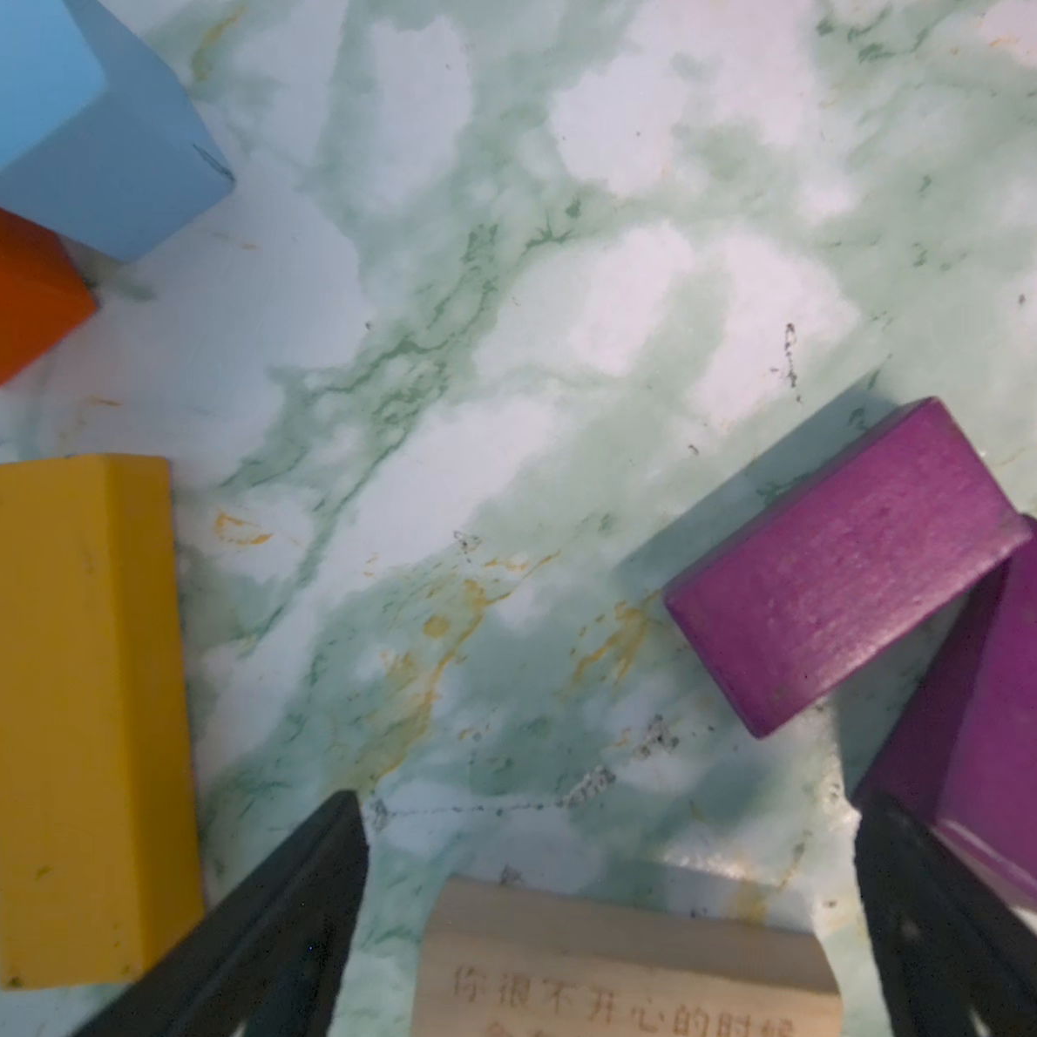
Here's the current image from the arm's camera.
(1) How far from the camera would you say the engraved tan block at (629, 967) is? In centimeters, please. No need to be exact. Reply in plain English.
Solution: The engraved tan block at (629, 967) sits 10 cm from the camera.
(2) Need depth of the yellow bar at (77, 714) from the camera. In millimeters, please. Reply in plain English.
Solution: The depth of the yellow bar at (77, 714) is 107 mm.
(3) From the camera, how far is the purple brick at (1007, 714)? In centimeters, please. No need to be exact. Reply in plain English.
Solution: Relative to the camera, the purple brick at (1007, 714) sits at a depth of 10 cm.
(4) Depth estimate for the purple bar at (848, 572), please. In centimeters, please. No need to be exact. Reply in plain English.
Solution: The z-distance from the camera to the purple bar at (848, 572) is 10 cm.
